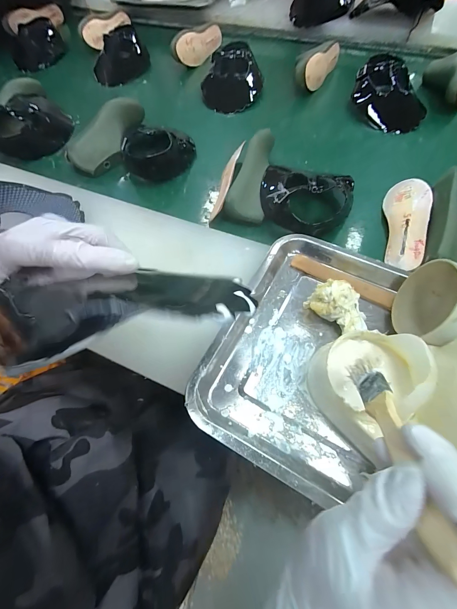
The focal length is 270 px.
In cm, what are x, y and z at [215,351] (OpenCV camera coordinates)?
(-1.5, 5.5, 31.5)

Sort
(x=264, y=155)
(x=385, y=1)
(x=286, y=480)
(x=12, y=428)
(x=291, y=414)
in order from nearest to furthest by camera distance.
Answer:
(x=286, y=480)
(x=291, y=414)
(x=12, y=428)
(x=264, y=155)
(x=385, y=1)

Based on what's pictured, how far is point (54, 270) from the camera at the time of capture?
19.7cm

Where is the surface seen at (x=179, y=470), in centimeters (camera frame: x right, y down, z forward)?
(-6.9, 23.1, 37.6)

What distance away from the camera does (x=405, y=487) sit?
0.120m

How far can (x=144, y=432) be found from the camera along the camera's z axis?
1.382ft

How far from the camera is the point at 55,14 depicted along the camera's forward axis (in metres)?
1.070

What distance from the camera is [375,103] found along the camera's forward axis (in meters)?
0.610

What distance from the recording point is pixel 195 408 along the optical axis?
11.19 inches

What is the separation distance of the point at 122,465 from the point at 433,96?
95.0 cm

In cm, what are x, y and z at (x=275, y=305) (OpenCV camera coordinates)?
(6.3, 0.1, 36.2)

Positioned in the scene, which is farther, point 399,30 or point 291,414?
point 399,30

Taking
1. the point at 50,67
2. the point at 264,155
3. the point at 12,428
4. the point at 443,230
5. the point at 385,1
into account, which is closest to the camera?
the point at 12,428

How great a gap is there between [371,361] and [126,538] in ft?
1.042

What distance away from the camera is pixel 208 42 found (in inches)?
32.09

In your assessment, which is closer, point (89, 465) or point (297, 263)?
point (89, 465)

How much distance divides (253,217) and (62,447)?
0.433 m

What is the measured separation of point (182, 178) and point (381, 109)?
0.475 meters

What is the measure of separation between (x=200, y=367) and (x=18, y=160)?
0.732 meters

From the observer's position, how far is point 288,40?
32.86 inches

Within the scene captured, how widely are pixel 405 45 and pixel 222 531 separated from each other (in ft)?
4.975

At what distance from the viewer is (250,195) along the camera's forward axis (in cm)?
47.5

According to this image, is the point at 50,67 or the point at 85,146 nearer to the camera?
the point at 85,146
